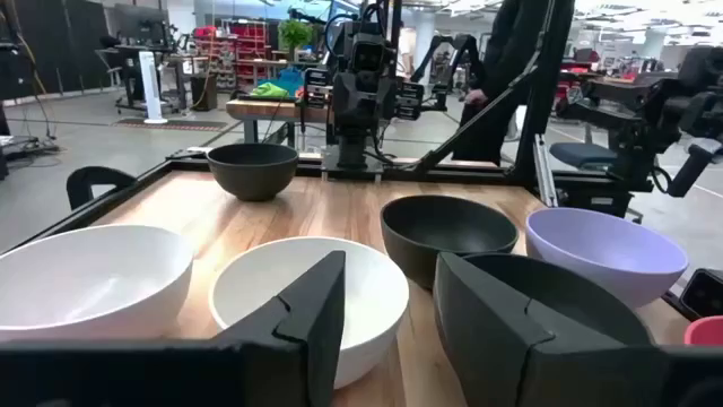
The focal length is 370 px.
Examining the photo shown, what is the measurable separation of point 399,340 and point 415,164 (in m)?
0.499

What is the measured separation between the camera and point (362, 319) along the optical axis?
1.058 feet

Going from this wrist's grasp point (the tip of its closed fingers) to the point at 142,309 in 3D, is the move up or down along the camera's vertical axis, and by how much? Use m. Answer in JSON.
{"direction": "down", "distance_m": 0.055}

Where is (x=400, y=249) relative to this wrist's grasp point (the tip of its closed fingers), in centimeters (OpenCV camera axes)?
(2.7, 2.4, 26.6)

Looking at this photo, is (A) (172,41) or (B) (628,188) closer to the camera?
(B) (628,188)

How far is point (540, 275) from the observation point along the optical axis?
0.334 meters

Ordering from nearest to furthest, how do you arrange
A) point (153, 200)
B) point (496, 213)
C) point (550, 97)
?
point (496, 213) < point (153, 200) < point (550, 97)

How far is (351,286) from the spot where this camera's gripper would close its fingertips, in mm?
238

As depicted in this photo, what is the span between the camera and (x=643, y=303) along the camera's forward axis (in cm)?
35.2

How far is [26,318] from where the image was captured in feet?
0.962

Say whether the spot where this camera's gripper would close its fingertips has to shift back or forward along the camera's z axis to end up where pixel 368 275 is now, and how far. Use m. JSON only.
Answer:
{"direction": "forward", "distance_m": 0.223}

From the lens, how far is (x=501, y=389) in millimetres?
69

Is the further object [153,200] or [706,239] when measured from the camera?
[706,239]

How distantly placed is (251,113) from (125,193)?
4.091 ft

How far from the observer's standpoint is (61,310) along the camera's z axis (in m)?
0.322

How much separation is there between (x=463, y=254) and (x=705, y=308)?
263mm

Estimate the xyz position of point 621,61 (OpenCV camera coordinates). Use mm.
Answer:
(2829, -1595, 3969)

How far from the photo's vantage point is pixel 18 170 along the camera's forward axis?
315.0cm

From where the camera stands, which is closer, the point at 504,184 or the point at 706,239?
the point at 504,184

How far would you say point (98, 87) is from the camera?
17.963 ft

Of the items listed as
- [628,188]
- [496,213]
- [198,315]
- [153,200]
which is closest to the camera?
[198,315]

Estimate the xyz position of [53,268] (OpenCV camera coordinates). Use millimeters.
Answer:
(-274, 54, 320)

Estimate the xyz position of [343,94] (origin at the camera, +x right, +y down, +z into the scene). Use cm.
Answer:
(-3.4, -19.2, 62.4)

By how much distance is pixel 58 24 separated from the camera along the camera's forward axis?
4742 mm

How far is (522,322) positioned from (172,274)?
35.1cm

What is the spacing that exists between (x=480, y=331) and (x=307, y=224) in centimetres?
48.0

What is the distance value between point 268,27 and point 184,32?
1.208 m
